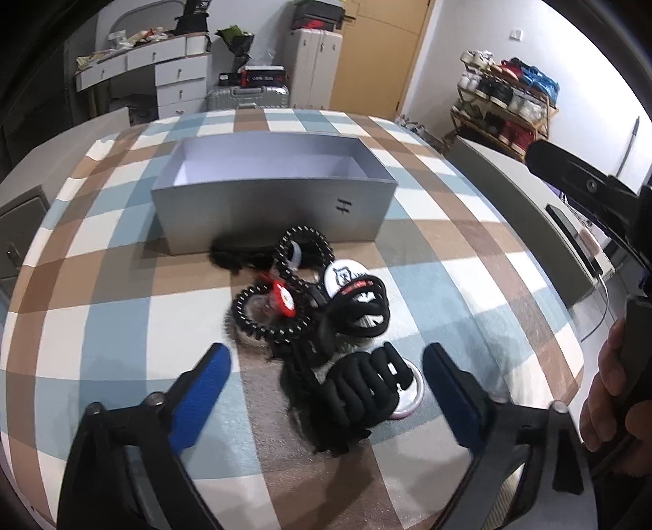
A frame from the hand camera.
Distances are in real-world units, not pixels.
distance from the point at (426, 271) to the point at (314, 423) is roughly 16.1 centimetres
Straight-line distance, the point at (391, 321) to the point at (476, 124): 162.4 centimetres.
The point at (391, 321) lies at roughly 17.6 centimetres from the camera.
